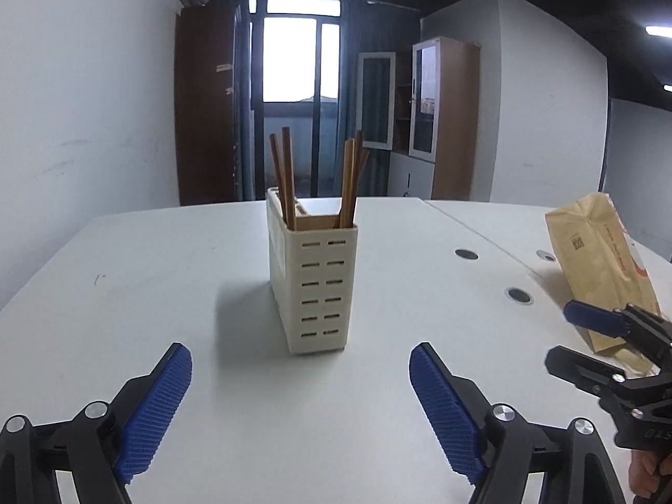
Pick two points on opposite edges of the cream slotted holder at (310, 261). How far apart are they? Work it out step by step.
Real size: about 16.6 cm
Opposite edges: (311, 215), (318, 351)
Size in the image = sqrt((318 - 311)^2 + (351 - 215)^2) = 136 px
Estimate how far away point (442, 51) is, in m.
1.86
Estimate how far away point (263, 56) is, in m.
2.80
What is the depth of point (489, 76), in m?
1.82
